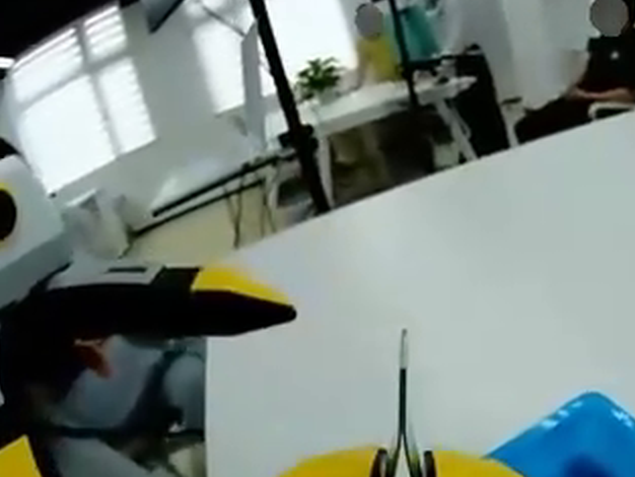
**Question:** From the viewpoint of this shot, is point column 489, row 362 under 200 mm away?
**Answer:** nope

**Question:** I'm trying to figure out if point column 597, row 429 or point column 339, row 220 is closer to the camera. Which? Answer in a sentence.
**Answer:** The nearer to the camera, of point column 597, row 429 and point column 339, row 220, is point column 597, row 429.

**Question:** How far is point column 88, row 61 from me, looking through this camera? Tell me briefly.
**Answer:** The depth of point column 88, row 61 is 3652 mm.

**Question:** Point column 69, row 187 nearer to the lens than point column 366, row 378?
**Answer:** nope

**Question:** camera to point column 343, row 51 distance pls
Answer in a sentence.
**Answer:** In camera coordinates, point column 343, row 51 has a depth of 3982 mm.

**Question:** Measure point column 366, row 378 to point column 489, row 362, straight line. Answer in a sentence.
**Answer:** The actual distance between point column 366, row 378 and point column 489, row 362 is close to 100 mm.

